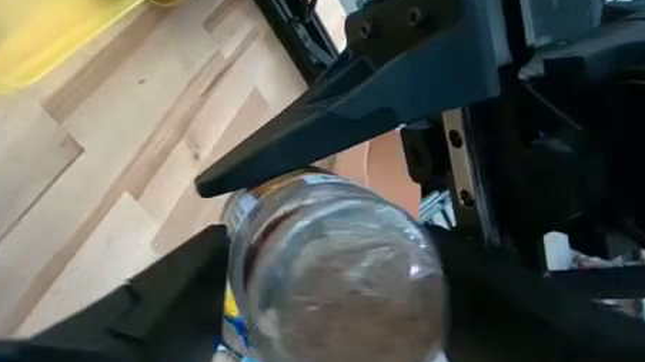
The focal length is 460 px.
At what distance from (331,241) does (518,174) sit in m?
0.079

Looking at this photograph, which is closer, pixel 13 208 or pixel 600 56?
pixel 600 56

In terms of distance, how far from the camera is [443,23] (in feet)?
0.370

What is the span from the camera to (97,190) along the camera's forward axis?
12.96 inches

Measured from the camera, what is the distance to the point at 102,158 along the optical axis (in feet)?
1.100

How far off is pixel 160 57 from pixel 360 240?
0.364 metres

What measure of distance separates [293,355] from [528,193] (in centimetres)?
8.9

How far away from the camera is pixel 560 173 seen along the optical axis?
0.416 feet

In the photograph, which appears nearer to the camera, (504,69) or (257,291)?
(257,291)

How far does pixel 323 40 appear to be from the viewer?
585 mm

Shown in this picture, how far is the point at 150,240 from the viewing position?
1.187 feet

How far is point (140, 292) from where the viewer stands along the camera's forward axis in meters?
0.070

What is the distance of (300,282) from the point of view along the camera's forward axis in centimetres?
7.9

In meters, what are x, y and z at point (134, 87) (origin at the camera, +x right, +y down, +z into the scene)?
(-0.155, -0.077, 0.367)

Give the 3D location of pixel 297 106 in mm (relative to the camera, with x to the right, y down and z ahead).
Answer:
(-7, -21, 127)

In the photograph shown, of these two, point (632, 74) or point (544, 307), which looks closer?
point (544, 307)

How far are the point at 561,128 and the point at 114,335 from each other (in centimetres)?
11.7

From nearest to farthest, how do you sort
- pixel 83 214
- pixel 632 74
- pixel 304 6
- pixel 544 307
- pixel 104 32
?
pixel 544 307, pixel 632 74, pixel 83 214, pixel 104 32, pixel 304 6

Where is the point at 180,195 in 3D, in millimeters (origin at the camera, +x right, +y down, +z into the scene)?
(-123, 13, 393)

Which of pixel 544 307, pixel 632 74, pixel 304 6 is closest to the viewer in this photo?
pixel 544 307

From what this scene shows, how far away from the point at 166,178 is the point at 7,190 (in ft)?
0.410

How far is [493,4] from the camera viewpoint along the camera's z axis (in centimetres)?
11.8
